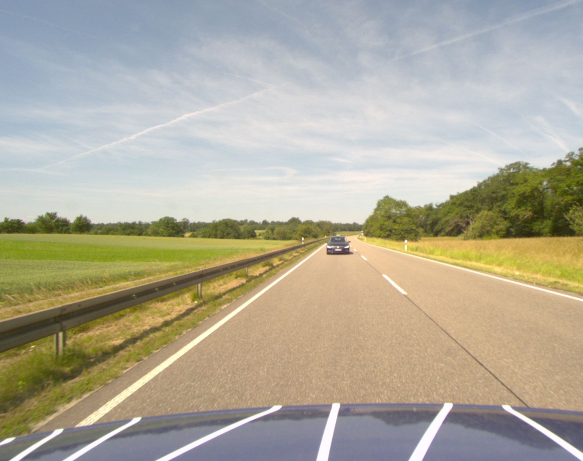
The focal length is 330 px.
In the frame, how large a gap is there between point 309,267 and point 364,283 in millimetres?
6230

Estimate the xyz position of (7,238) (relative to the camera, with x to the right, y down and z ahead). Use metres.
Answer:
(-66.30, 2.12, 89.93)

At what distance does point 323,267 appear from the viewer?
16823 mm

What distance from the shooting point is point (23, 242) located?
264 ft

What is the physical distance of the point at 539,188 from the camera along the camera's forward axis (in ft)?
234

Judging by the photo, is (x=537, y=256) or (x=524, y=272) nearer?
(x=524, y=272)

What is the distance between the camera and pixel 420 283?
10472mm

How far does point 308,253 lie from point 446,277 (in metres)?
17.2

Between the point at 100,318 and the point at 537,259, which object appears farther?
the point at 537,259

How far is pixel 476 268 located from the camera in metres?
14.2

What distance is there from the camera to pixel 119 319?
5297 mm

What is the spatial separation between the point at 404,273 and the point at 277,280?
514 centimetres

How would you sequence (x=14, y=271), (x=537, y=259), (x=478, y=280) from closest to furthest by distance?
(x=478, y=280) → (x=537, y=259) → (x=14, y=271)

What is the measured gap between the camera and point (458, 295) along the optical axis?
8.34 meters

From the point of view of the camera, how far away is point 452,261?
61.3 feet

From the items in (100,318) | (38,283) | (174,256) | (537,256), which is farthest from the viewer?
(174,256)

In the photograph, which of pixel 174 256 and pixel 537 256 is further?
pixel 174 256

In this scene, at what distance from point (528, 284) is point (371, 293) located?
531cm

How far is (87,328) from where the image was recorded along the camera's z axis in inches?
184

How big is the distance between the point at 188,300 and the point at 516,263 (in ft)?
44.7

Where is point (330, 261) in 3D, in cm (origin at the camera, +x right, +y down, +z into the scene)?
(260, 193, 2029)

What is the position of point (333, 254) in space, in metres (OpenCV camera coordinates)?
(3.61, 1.97, 26.34)

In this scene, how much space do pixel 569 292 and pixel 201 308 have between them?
931 cm
